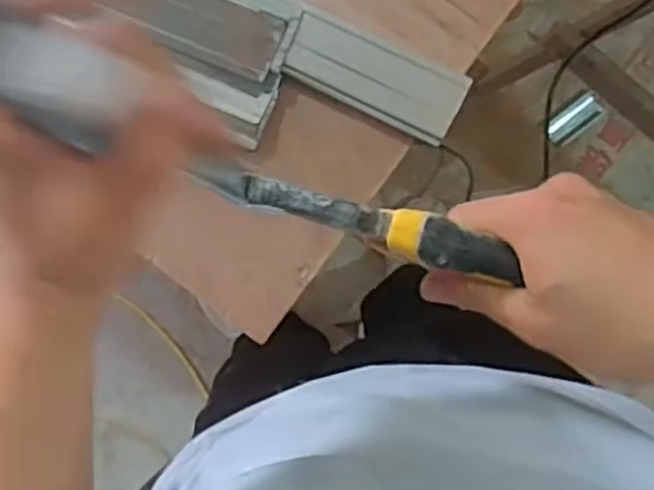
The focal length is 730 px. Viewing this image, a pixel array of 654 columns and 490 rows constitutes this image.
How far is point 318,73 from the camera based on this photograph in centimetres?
53.2

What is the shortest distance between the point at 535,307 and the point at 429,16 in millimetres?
281

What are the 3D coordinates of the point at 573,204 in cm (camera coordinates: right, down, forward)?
(10.1, -2.0, 33.8)

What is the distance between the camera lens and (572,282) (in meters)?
0.33

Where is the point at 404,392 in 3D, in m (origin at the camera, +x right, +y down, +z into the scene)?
(0.036, 0.074, 0.406)

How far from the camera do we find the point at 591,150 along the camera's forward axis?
1.31 metres

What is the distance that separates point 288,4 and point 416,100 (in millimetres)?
114

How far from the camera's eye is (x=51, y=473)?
286 millimetres

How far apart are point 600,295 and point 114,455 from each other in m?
1.10

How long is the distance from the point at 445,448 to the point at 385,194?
97.5 cm

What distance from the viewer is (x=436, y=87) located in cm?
53.1

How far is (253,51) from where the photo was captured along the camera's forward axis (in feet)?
1.66

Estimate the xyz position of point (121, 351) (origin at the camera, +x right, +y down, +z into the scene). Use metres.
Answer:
(-0.370, 0.185, 1.283)

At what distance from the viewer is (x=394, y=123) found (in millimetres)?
541

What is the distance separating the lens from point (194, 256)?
55.7cm

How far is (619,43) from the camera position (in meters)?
1.28
